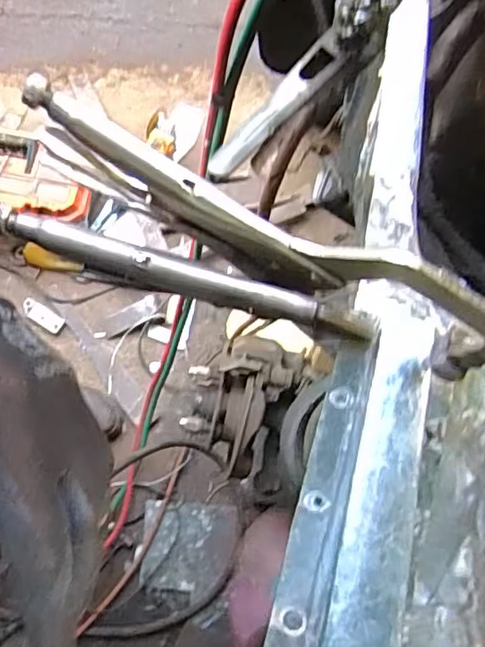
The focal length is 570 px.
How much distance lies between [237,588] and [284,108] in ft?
3.629

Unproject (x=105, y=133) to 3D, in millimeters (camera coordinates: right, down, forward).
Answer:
(-66, -91, 269)

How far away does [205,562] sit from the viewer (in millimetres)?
1268

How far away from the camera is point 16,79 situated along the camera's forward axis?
1.488 metres

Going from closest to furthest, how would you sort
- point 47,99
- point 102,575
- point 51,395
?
point 51,395 → point 47,99 → point 102,575

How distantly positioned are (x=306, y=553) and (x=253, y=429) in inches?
20.94

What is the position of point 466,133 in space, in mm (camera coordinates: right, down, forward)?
(207, -179, 570)

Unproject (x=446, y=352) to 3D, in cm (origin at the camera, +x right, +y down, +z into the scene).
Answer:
(10.7, 1.5, 32.1)

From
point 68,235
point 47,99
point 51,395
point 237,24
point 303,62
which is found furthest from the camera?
point 237,24

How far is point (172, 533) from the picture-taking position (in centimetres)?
128.6

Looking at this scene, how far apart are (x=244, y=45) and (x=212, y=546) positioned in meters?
1.055

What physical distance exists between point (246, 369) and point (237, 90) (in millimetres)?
392

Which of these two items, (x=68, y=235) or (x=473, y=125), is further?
(x=473, y=125)

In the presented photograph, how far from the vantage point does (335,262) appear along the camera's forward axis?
27.7 cm

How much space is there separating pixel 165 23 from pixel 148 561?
142.1cm

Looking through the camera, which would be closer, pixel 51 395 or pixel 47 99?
pixel 51 395

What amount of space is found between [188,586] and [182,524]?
12.8 centimetres

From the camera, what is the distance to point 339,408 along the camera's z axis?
31.7 cm

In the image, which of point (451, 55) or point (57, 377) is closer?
point (57, 377)

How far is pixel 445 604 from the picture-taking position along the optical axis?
32.6cm

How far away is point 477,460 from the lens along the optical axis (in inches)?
13.15

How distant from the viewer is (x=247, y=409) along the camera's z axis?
0.846m

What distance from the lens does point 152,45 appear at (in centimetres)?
161.0
